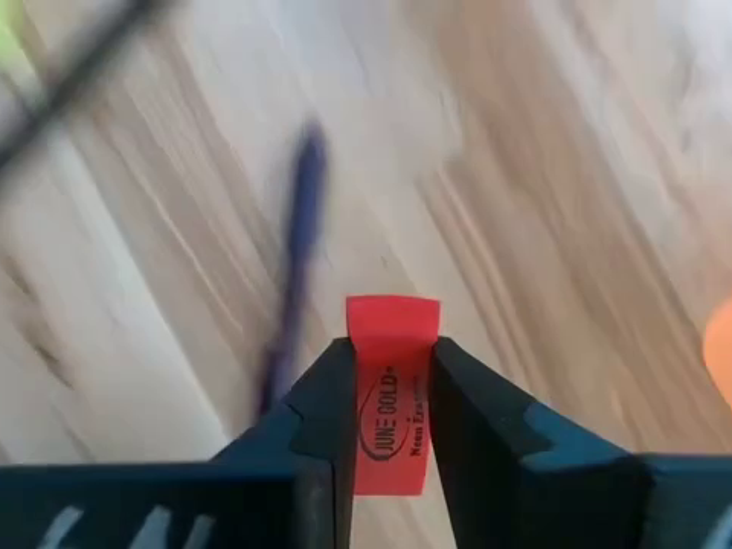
viewer distance to the red eraser at pixel (392, 400): 10.2 centimeters.
point (93, 275) observed depth: 18.6 centimeters.
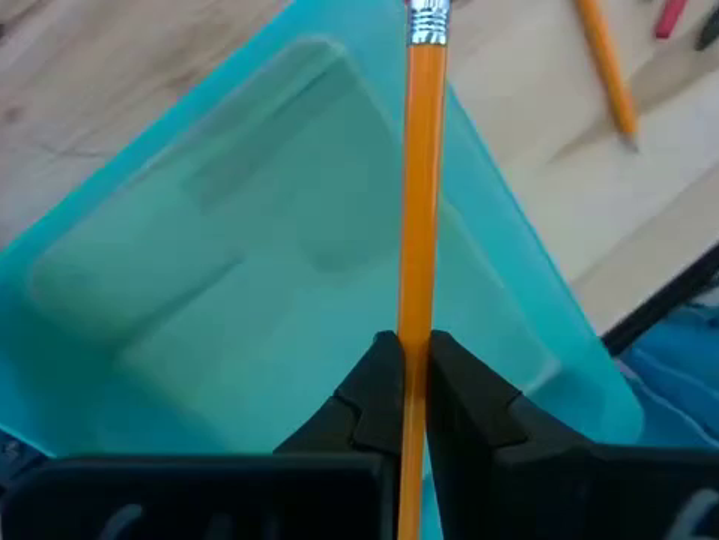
viewer distance to the orange pencil at pixel (417, 195): 9.3 centimeters.
point (553, 306) observed depth: 27.5 centimeters.
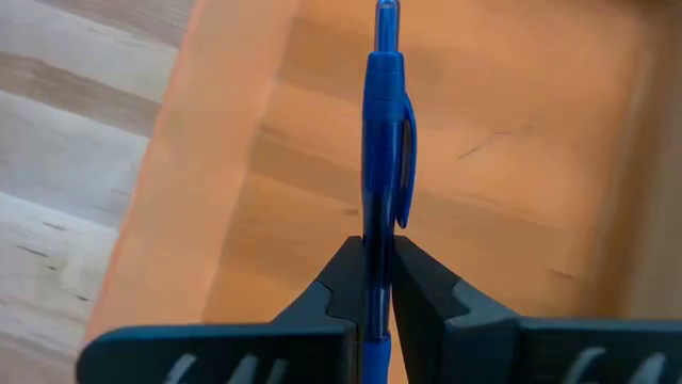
viewer distance to the orange bin at pixel (501, 160): 16.5 centimeters.
the blue pen at pixel (380, 149) observed depth: 9.2 centimeters.
